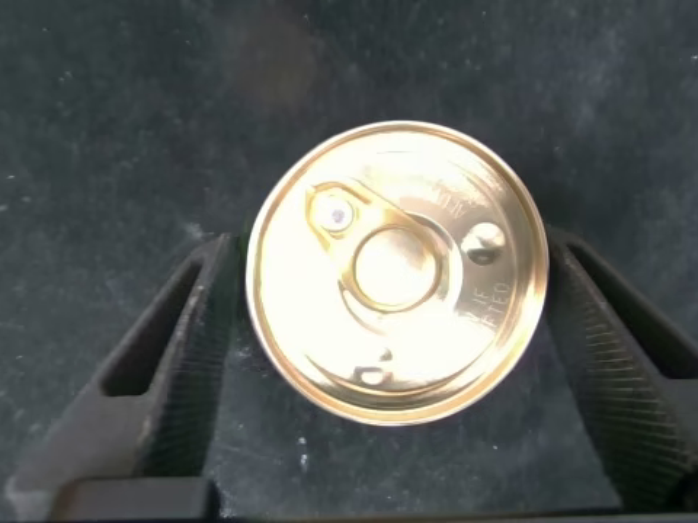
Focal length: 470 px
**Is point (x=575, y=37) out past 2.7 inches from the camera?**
Yes.

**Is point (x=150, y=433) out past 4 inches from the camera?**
No.

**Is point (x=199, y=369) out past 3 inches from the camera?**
Yes.

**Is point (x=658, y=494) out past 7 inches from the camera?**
No.

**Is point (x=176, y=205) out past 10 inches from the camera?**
No.

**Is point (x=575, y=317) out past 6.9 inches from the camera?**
No.

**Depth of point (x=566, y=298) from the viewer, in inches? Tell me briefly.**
Roughly 4.0 inches.

